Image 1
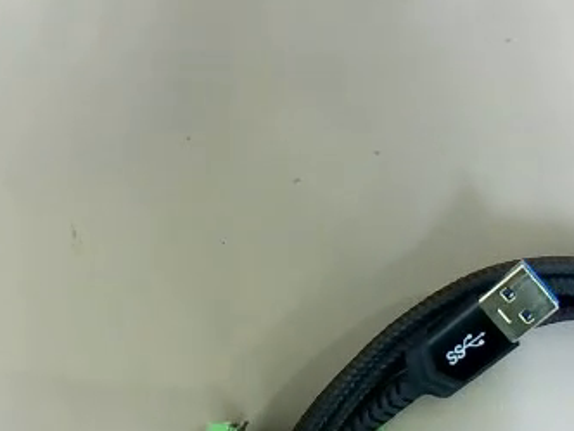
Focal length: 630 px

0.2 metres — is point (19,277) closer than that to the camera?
yes
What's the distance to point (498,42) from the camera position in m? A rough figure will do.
Its depth is about 0.14 metres.
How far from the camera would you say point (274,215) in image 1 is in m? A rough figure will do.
0.15 metres, roughly.
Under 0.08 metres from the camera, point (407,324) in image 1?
no
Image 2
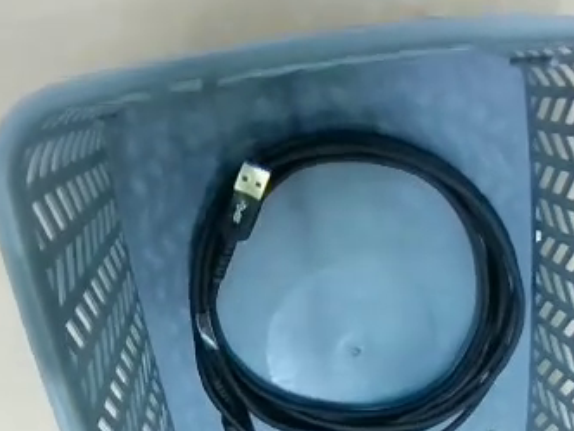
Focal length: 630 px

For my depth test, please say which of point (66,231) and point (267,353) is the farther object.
Point (267,353) is more distant.
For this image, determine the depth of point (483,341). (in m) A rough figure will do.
It's 0.32 metres away.
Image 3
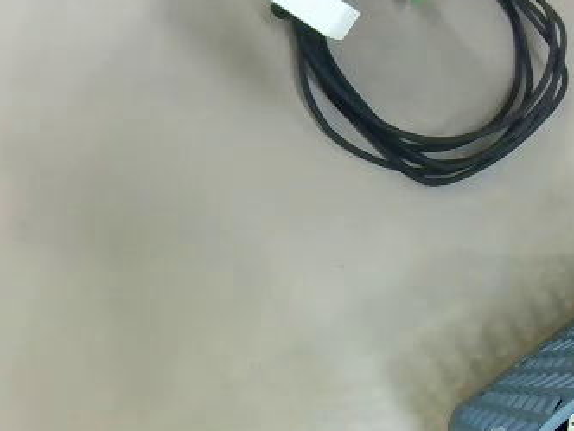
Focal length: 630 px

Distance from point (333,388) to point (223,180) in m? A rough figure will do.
The distance is about 0.13 metres.
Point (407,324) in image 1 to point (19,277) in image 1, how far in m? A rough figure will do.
approx 0.10 metres
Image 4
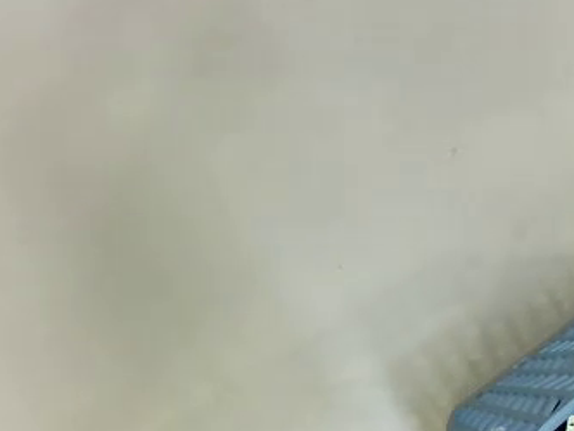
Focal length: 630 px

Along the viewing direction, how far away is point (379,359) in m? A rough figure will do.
Estimated at 0.34 metres.
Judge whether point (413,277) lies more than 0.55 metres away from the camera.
no
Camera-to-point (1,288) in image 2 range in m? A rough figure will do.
I'd estimate 0.28 metres.
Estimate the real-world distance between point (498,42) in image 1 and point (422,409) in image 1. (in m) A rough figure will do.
~0.09 metres
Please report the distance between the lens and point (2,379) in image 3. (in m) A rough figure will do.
Approximately 0.32 metres.
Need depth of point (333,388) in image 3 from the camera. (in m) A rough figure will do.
The depth is 0.33 metres.
